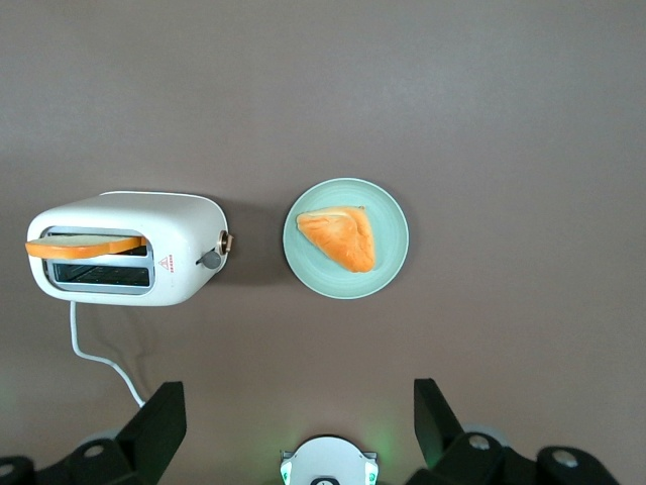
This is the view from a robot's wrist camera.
If this image were spun half a turn, would the gripper appear right of the toaster? -> no
Compared with the right side of the image, does the left side show more or less of the toaster? -> more
